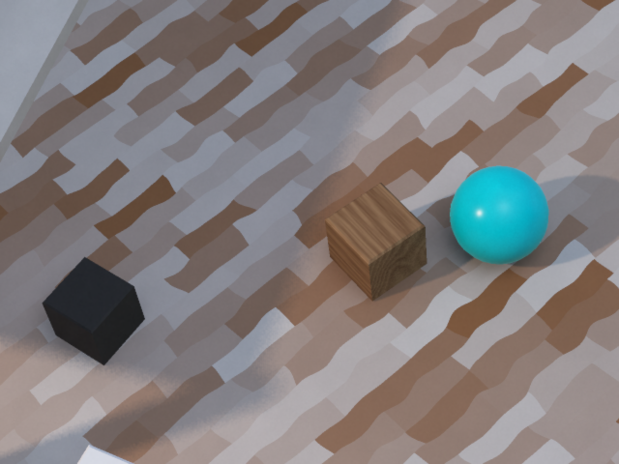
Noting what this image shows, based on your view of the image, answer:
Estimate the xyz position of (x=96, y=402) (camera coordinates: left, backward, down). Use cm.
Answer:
(9.9, -71.6, 7.9)

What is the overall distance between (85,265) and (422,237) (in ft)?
0.518

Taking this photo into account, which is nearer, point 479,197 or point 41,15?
point 479,197

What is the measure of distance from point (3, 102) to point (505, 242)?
28.1 centimetres

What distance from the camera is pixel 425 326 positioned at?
0.724 meters

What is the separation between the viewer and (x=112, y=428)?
0.707 meters

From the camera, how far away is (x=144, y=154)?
31.41 inches

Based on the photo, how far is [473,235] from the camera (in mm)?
712

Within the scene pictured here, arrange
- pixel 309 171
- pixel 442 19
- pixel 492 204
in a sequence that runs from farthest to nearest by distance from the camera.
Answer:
pixel 442 19 > pixel 309 171 > pixel 492 204

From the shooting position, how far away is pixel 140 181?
2.585ft

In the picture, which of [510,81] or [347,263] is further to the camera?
[510,81]

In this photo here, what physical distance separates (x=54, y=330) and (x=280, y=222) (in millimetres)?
123

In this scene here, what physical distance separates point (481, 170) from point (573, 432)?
0.422 feet

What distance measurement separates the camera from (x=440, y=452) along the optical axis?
686 mm

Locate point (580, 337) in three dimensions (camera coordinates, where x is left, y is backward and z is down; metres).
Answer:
(-0.125, -0.713, 0.049)

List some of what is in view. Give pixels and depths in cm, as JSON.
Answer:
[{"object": "ball", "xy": [499, 215], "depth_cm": 70.5}]

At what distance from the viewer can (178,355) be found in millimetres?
726

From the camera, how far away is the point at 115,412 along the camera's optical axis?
712 mm
